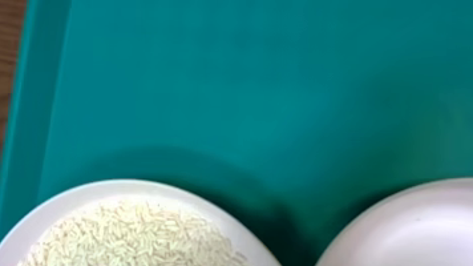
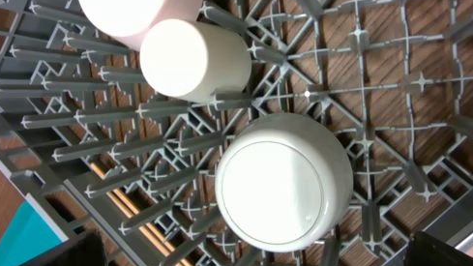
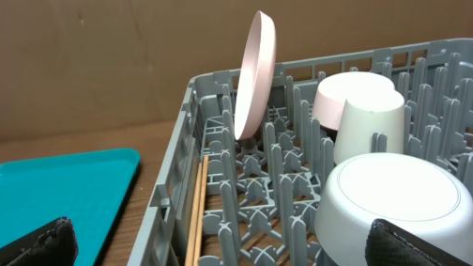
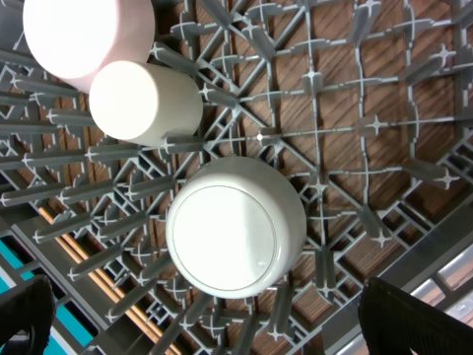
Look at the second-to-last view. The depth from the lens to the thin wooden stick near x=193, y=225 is 32 centimetres.
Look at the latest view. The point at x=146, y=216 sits 34 centimetres from the camera.
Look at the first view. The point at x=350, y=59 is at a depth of 20 centimetres.
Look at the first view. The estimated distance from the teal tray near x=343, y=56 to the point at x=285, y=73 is 3 centimetres.
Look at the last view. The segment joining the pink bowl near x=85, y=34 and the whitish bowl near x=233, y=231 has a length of 20 centimetres.
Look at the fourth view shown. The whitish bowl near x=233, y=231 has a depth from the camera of 24 centimetres.
